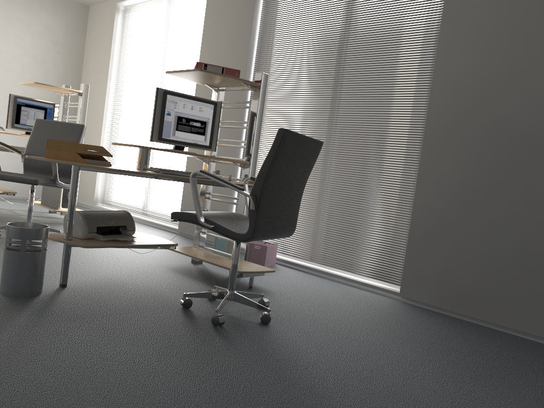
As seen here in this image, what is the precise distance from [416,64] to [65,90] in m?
3.87

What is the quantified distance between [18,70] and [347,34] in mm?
4836

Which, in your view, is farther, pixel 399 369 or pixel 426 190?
pixel 426 190

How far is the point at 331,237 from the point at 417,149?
106 centimetres

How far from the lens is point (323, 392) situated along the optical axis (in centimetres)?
183

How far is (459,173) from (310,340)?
5.72ft

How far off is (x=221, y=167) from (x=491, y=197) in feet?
9.00

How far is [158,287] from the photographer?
3.04 meters

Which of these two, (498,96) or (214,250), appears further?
(214,250)

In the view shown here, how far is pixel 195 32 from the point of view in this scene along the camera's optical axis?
556 cm

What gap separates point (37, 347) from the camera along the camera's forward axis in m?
1.88

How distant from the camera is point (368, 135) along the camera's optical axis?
3943 mm

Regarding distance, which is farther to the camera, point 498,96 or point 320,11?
point 320,11

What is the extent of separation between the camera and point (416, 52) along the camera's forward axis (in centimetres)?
370

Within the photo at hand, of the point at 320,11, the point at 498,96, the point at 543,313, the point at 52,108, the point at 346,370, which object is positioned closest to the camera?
the point at 346,370

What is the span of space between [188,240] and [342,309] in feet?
8.05

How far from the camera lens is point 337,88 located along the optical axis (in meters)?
4.17

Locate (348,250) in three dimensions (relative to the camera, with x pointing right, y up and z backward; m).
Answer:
(0.65, -0.40, -4.02)

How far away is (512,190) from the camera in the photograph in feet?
10.3

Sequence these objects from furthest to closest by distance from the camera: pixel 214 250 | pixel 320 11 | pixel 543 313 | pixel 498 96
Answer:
pixel 320 11, pixel 214 250, pixel 498 96, pixel 543 313

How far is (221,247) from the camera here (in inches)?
175

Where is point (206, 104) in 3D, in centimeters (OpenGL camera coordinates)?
(-48, 74, -348)

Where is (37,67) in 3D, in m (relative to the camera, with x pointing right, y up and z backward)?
(-3.34, 1.95, -6.71)
